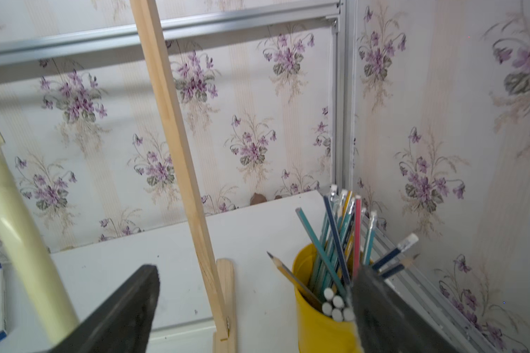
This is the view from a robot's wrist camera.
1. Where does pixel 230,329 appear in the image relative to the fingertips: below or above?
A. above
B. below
B
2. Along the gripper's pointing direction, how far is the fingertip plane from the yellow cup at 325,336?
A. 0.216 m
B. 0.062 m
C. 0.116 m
B
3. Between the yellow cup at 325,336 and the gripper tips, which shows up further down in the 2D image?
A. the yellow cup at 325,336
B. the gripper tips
A
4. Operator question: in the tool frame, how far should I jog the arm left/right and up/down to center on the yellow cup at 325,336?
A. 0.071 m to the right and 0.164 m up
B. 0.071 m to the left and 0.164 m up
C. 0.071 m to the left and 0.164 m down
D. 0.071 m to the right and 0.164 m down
D
